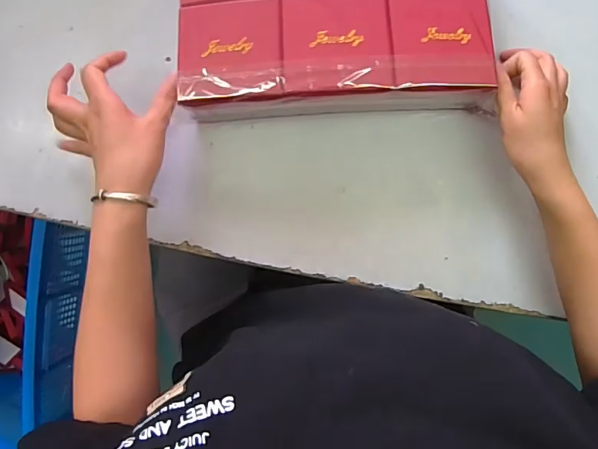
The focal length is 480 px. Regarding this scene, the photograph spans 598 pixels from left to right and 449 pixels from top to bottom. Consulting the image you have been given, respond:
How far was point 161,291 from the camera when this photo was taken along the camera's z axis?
2.133 feet

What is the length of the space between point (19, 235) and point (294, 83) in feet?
2.97

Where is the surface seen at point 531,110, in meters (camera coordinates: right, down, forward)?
(0.197, -0.099, 0.363)

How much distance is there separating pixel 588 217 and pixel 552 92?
11.5cm

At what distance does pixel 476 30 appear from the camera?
1.204ft

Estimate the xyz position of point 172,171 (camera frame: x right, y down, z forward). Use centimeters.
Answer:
(-12.7, -5.3, 46.2)

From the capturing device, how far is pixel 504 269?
447 mm

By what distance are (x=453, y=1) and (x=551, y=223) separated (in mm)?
213

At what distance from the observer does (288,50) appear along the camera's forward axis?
37.8cm

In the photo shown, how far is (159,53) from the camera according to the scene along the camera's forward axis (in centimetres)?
46.1

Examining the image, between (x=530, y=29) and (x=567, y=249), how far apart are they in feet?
0.80

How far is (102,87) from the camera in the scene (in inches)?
14.89

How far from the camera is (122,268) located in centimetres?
36.8

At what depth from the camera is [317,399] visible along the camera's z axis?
257 millimetres

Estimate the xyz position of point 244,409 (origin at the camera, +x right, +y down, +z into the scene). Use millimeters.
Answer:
(-32, 105, 257)

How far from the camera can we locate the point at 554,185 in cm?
36.2
